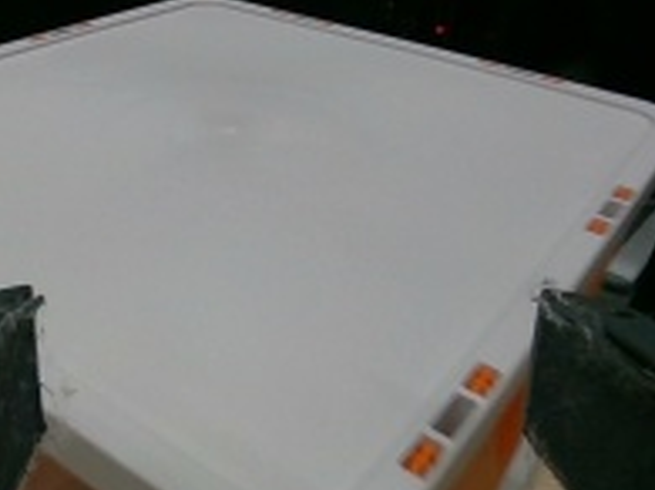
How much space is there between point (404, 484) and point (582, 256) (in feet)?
0.33

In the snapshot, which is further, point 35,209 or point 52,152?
point 52,152

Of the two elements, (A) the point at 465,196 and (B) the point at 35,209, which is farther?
(A) the point at 465,196

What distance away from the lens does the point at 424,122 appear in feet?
0.90

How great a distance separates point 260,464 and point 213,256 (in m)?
0.07

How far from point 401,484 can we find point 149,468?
0.05m

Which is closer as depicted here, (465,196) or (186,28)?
(465,196)

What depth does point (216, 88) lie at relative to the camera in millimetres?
284

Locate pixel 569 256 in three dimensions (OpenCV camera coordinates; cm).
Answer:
(6.4, 0.3, 20.8)

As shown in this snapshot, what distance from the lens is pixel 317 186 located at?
0.745ft

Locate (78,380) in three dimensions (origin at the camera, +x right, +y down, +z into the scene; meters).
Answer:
(-0.052, 0.029, 0.147)

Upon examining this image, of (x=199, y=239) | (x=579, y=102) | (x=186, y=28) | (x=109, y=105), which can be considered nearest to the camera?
(x=199, y=239)

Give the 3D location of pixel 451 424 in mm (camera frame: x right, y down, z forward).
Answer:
(24, 36, 149)

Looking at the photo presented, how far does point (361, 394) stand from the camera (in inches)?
6.08

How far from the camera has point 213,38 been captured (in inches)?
13.16

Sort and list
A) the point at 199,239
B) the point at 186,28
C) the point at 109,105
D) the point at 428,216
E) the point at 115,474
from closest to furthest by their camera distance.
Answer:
the point at 115,474 < the point at 199,239 < the point at 428,216 < the point at 109,105 < the point at 186,28

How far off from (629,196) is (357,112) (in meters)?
0.10

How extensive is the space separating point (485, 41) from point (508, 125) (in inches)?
58.66

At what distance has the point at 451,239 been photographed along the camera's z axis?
20.9 cm

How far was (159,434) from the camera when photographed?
0.14 metres

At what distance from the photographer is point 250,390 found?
0.15m

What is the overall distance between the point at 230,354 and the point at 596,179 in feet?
0.48

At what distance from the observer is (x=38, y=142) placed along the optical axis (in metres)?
0.23
